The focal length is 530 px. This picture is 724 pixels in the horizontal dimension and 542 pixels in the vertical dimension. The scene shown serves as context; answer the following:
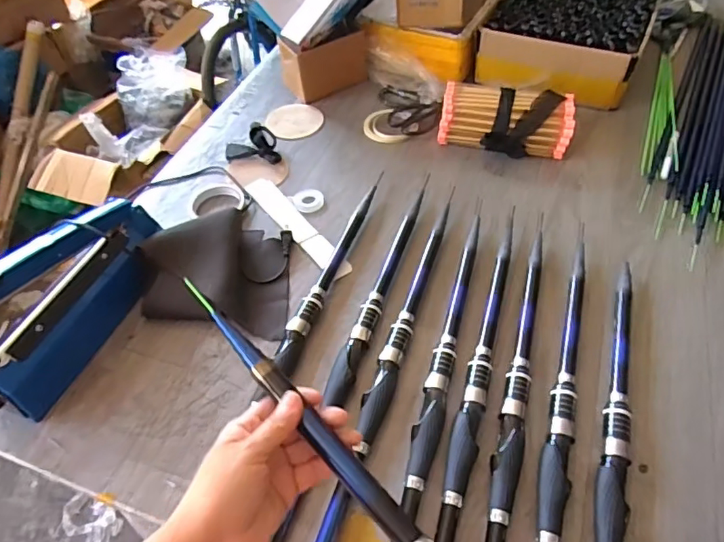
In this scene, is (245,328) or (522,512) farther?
(245,328)

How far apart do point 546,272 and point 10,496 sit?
4.579ft

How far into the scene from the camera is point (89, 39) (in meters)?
2.164

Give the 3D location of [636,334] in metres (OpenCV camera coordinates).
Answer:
(0.347, 0.080, 0.669)

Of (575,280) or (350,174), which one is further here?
(350,174)

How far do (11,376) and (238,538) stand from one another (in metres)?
0.414

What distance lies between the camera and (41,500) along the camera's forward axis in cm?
131.7

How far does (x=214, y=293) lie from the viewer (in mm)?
684

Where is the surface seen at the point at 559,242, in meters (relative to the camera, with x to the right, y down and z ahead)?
(0.283, -0.040, 0.758)

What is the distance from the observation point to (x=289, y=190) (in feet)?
2.854

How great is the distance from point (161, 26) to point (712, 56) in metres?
2.093

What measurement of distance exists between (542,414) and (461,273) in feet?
0.712

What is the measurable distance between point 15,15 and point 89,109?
0.454 metres

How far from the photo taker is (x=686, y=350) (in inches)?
25.14

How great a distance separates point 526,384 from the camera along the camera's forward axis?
60.1 cm

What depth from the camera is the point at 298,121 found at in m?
0.991

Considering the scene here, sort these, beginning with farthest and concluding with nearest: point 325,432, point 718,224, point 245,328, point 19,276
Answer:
point 718,224, point 245,328, point 19,276, point 325,432

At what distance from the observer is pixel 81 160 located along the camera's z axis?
173.5 centimetres

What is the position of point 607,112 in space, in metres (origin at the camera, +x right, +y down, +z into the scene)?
(0.437, -0.283, 0.942)

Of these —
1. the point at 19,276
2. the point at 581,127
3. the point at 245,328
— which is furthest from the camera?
the point at 581,127

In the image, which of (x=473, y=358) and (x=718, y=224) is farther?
(x=718, y=224)

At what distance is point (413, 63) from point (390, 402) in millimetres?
688

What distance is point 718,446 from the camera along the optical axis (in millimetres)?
564
